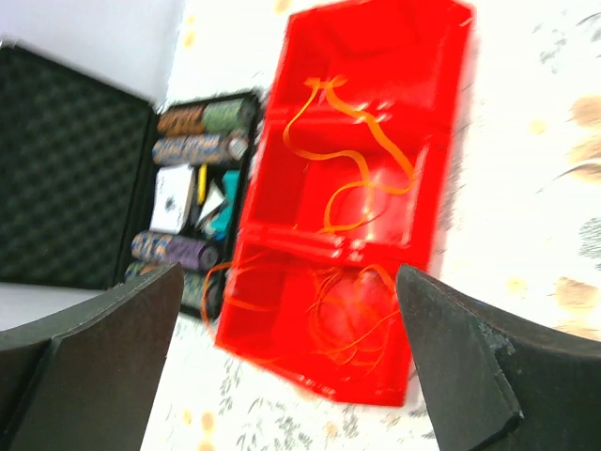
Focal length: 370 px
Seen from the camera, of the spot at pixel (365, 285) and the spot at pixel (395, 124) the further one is the spot at pixel (365, 285).
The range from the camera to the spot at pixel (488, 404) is 8.1 cm.
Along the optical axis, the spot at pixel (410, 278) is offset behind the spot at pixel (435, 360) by 2.3 cm.
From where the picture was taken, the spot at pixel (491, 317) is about 9.1 cm away.
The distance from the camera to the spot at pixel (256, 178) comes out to 37.6 cm.
